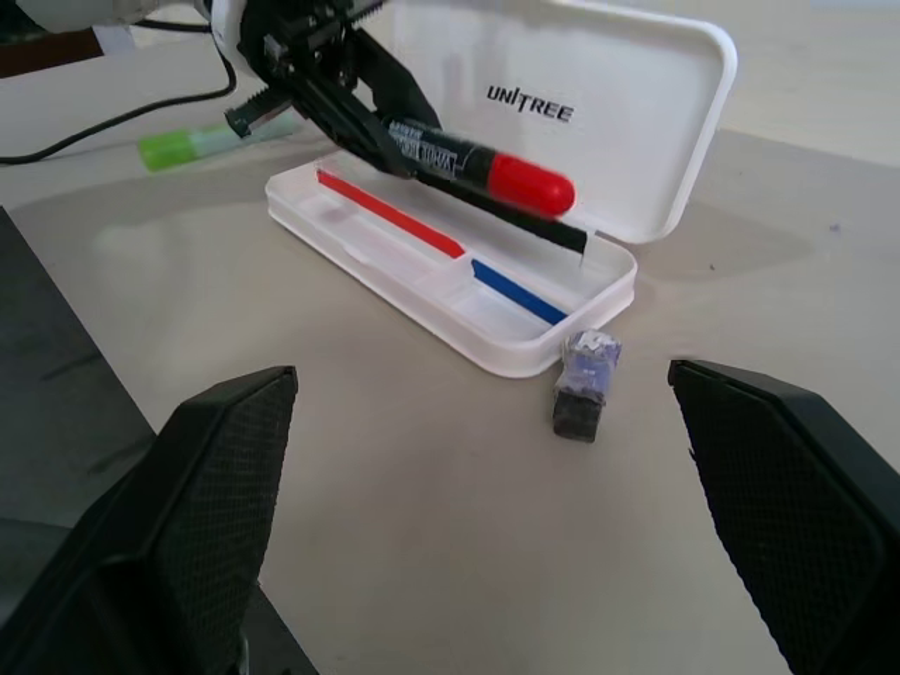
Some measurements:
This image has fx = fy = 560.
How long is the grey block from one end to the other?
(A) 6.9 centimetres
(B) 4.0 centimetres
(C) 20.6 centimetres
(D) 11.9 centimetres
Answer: (B)
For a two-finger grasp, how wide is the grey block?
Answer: 1.6 centimetres.
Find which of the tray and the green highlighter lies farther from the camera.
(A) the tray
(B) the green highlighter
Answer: (B)
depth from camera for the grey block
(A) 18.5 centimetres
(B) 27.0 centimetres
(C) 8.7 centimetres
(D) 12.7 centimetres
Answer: (A)
